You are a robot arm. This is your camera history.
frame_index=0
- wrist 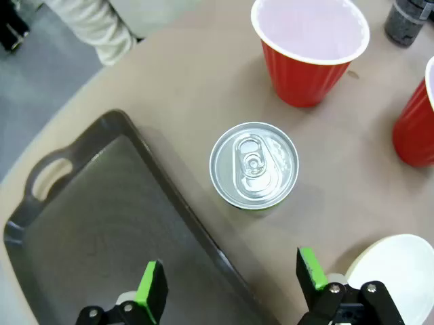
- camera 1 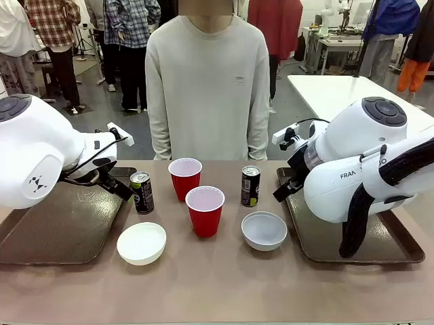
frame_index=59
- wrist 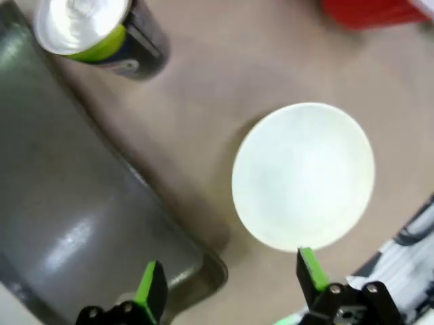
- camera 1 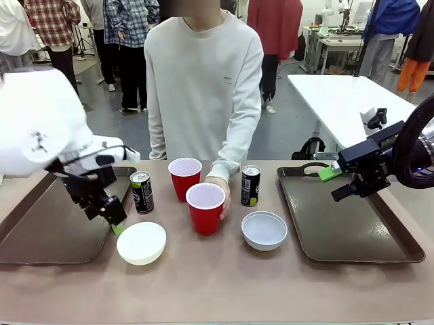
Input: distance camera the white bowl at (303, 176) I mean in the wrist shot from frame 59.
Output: About 20.4 centimetres.
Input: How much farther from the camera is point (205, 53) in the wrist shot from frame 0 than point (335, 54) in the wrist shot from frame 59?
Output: 8.2 centimetres.
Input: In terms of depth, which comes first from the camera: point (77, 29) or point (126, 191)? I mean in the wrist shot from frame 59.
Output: Point (77, 29).
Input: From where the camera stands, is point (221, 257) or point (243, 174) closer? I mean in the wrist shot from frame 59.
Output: Point (243, 174).
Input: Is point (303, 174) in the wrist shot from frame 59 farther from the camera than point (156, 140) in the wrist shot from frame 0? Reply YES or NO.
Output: NO.
